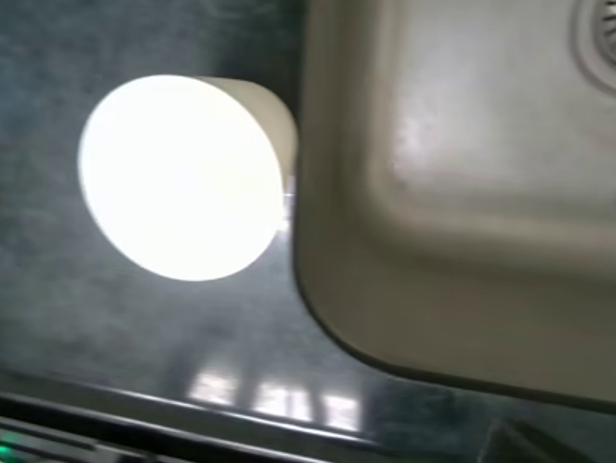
(1) Estimate how far from the lens the spot at pixel (87, 42) is.
Solution: ~246 millimeters.
(2) Range to the white cup near (185, 174)?
Solution: ~172 millimeters.
(3) is the camera less than 340 millimeters away from the spot at pixel (168, 247)
Solution: Yes.
(4) What distance is the spot at pixel (604, 342) from the camera at?
Solution: ~355 millimeters.
(5) How far back from the lens is the spot at pixel (93, 355)?
Solution: ~325 millimeters.
(6) What is the distance between the camera and the spot at pixel (394, 145)?
Solution: ~437 millimeters.
